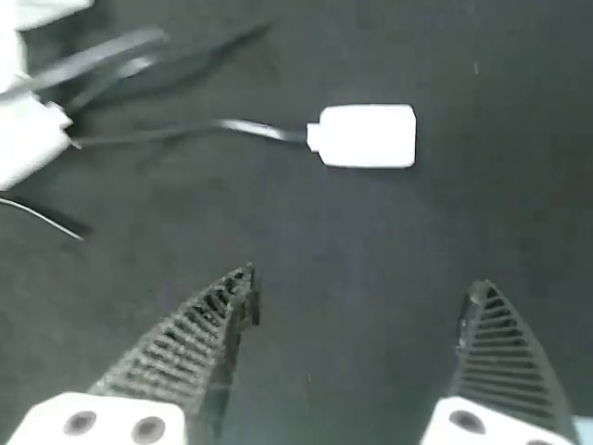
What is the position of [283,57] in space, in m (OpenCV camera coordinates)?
(-0.004, -0.090, 0.239)

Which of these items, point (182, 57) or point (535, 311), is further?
point (535, 311)

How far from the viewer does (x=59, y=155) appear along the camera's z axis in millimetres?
239

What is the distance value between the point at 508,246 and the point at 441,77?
0.108m

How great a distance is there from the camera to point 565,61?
0.808ft

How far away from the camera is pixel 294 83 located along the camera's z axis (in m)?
0.241

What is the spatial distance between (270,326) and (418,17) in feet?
0.653

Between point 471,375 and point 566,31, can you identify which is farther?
point 566,31

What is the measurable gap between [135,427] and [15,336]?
0.225 m

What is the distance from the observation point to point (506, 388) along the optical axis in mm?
83

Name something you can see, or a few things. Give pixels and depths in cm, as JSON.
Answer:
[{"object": "white block", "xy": [366, 136], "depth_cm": 22.4}]

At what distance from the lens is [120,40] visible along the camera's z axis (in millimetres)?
235

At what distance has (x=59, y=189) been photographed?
24.1cm

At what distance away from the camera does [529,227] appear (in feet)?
0.833

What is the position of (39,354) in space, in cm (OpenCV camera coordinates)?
(-14.9, 8.2, 24.9)

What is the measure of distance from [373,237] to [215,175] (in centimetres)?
10.0

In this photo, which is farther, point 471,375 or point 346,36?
point 346,36

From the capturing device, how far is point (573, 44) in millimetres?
245
